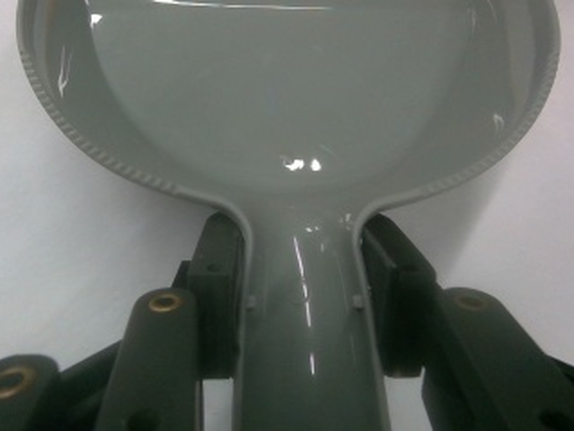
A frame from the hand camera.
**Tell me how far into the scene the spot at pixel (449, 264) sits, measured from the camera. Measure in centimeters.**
17.5 centimeters

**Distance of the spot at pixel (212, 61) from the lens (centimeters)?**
14.5 centimeters

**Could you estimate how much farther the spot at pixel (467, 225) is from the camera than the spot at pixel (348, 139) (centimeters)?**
5.3 centimeters

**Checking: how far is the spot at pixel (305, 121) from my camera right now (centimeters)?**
13.6 centimeters

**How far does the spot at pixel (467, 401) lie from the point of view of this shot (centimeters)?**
5.6 centimeters

